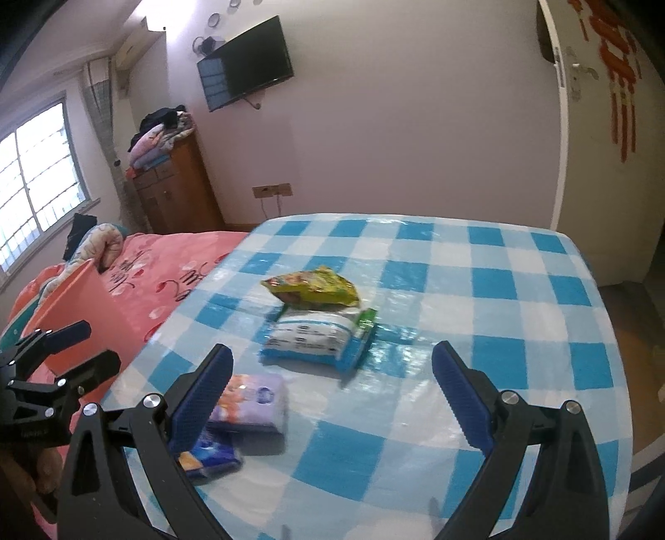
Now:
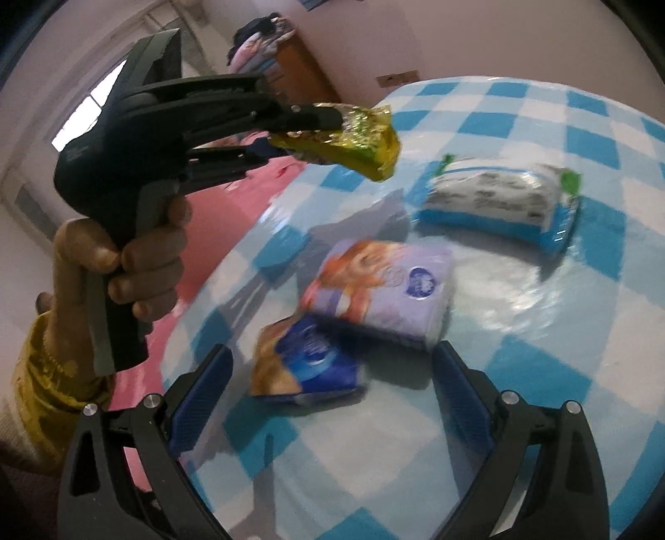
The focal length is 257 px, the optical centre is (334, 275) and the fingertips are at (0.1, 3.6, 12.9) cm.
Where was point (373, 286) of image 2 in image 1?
[239, 401]
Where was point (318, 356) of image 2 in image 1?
[208, 444]
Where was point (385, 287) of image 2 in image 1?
[245, 401]
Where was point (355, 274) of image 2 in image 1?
[227, 395]
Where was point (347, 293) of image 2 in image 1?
[223, 406]
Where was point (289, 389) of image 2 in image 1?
[195, 466]
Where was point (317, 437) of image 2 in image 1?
[220, 494]
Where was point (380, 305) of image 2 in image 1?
[244, 411]
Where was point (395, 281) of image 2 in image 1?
[250, 397]
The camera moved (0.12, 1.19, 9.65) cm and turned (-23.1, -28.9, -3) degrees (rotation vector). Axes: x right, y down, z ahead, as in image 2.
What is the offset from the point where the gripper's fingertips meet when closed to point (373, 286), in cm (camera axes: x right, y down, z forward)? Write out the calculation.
Same point in image 1: (239, 401)
Lens distortion: too large to triangulate
Estimated depth ~ 12.0 cm
Right of the camera = (x - centre x) * depth / focal length = (373 - 334) * 12.0 / 257 = 1.8 cm
Down from the camera = (y - centre y) * depth / focal length = (286 - 275) * 12.0 / 257 = 0.5 cm
Offset = (right, down, depth) - fingertips = (1.8, 0.5, 12.0) - (0.1, 3.6, 12.9) = (1.7, -3.1, -0.9) cm
Between the fingers? no
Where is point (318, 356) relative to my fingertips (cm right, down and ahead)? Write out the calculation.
Same point in image 1: (208, 444)
Lens distortion: too large to triangulate
Estimated depth ~ 13.6 cm
Right of the camera = (x - centre x) * depth / focal length = (318 - 334) * 13.6 / 257 = -0.8 cm
Down from the camera = (y - centre y) * depth / focal length = (356 - 275) * 13.6 / 257 = 4.3 cm
Offset = (right, down, depth) - fingertips = (-0.8, 4.3, 13.6) - (0.1, 3.6, 12.9) = (-0.9, 0.7, 0.7) cm
Between the fingers? yes
